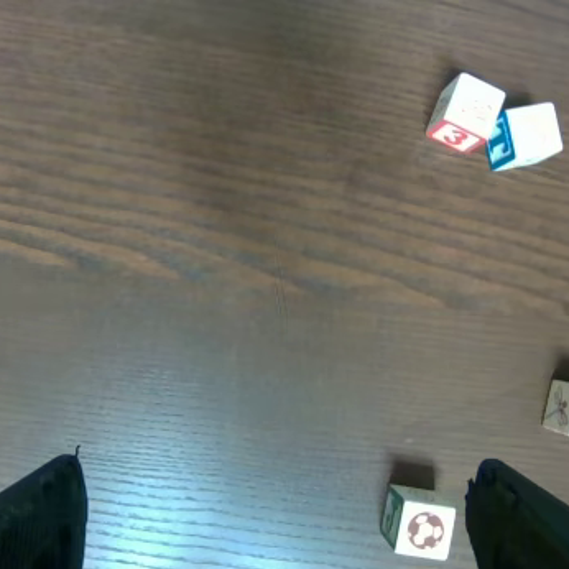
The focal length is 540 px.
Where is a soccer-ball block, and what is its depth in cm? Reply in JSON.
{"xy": [418, 510], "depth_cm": 28.9}
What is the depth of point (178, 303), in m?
0.310
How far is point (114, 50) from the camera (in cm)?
31.1
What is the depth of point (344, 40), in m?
0.327
